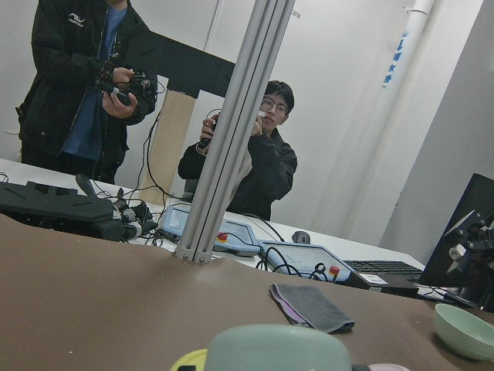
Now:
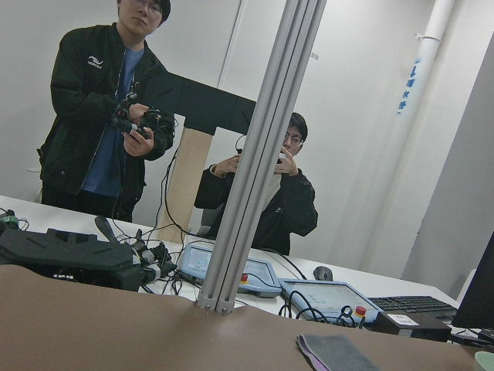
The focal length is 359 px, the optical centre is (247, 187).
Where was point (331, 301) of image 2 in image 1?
[307, 261]
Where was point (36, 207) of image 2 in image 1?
[16, 165]
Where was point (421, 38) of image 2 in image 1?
[409, 11]
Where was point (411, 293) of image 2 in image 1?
[385, 258]
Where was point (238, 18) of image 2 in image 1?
out of view
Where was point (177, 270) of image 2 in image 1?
[159, 228]
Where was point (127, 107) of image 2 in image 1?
[111, 70]
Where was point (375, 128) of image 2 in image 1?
[360, 101]
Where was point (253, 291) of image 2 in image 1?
[233, 249]
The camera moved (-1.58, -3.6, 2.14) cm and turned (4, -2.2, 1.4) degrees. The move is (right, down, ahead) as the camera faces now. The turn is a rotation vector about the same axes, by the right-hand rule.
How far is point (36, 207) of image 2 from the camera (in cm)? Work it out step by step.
Match in image 1: (16, 165)
Lens distortion: small
Corrected for the turn = (16, 165) rotated by (-4, 2.2, -1.4) degrees = (35, 196)
Disparity in y = 196 - 207 = -11 px
Pixels from centre = 196 - 187 = 9 px
Depth = (focal length · move down - pixels from centre · move ahead) / disparity = (359 · (-3.6) - 9 · 2.14) / (-11) = (-1292.4 - 19.26) / (-11) = -1311.66 / (-11) = 119.2 cm
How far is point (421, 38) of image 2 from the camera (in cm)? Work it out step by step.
Match in image 1: (409, 11)
Lens distortion: small
Corrected for the turn = (409, 11) rotated by (-4, 2.2, -1.4) degrees = (416, 34)
Disparity in x = 416 - 421 = -5 px, too small to triangulate
Depth by eye ≈ 230.3 cm
